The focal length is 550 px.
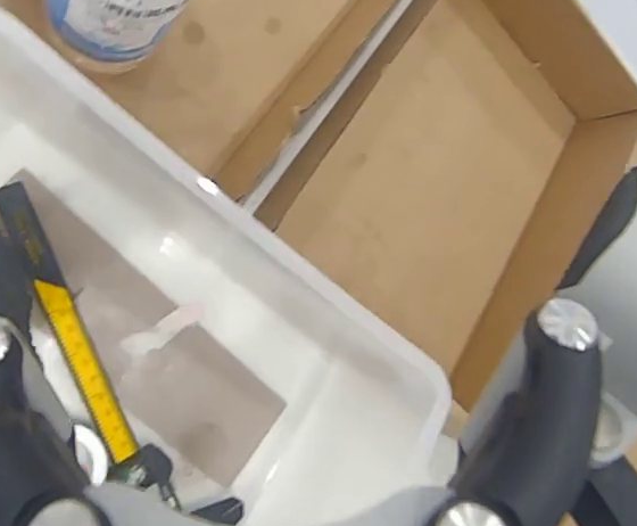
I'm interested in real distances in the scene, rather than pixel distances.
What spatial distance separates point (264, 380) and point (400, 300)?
116 millimetres

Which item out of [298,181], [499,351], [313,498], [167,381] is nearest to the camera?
[298,181]

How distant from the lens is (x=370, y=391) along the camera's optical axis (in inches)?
15.47

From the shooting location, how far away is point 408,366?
293mm

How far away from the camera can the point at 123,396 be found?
30.9 cm

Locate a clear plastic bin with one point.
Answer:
(236, 238)

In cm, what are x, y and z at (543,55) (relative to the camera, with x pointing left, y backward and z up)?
(-19.6, -46.3, 17.9)

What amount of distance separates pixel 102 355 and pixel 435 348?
237 mm

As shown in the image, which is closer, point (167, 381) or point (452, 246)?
point (167, 381)

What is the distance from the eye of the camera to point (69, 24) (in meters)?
0.234

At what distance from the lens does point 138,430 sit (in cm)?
31.3

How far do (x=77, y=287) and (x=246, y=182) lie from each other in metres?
0.110

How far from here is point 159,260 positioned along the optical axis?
12.44 inches

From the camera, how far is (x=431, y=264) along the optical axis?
1.378 feet

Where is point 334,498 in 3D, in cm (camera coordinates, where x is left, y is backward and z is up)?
(-1.0, -38.3, -15.3)

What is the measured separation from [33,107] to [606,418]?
10.53 inches

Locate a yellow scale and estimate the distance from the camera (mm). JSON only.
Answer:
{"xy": [81, 338], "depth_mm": 288}

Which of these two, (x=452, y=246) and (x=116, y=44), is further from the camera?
(x=452, y=246)

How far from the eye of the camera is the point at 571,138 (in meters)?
0.500
